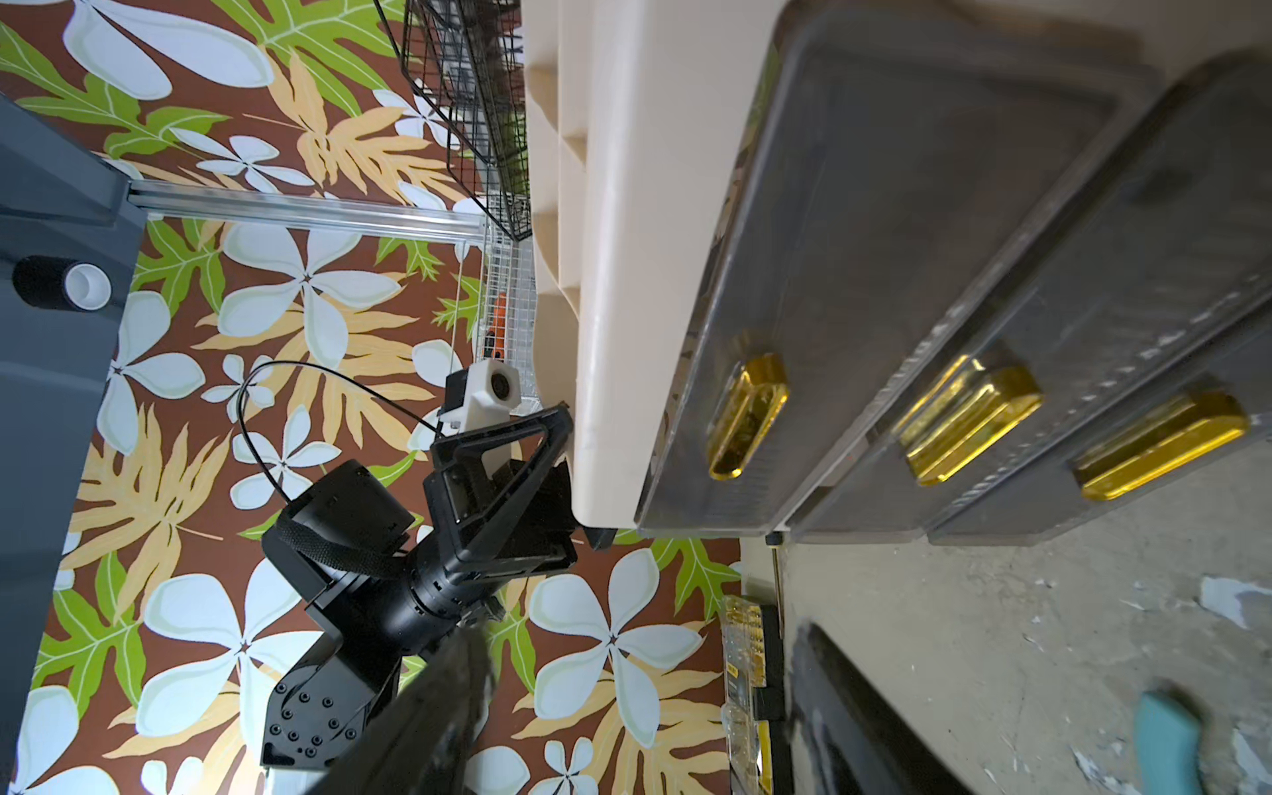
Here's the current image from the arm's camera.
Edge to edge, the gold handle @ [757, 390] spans 1.5 cm.
